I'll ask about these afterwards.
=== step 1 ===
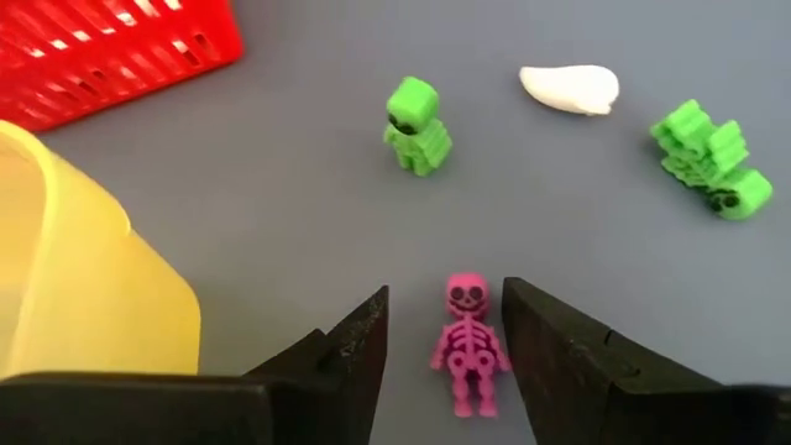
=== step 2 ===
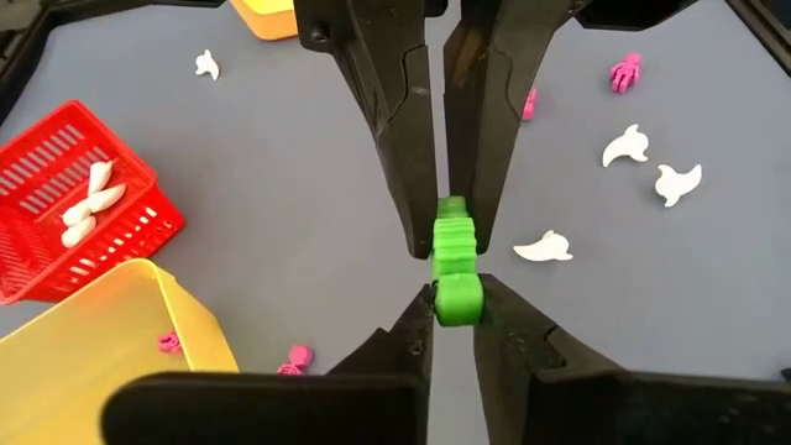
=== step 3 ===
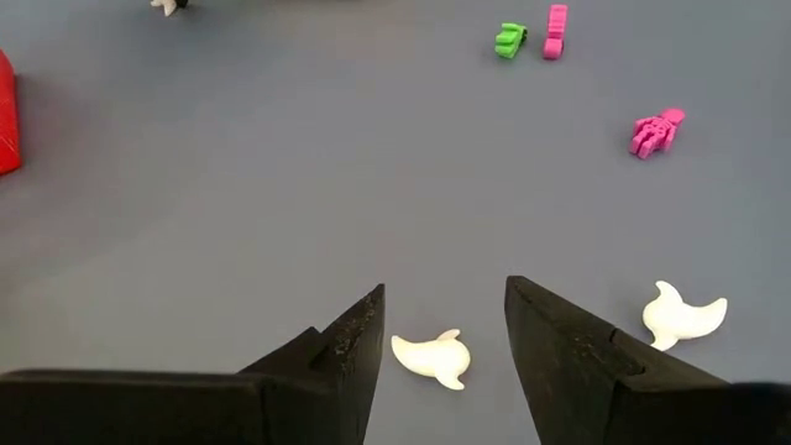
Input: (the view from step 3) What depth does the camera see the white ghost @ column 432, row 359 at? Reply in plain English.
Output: The estimated depth of the white ghost @ column 432, row 359 from the camera is 149 millimetres.
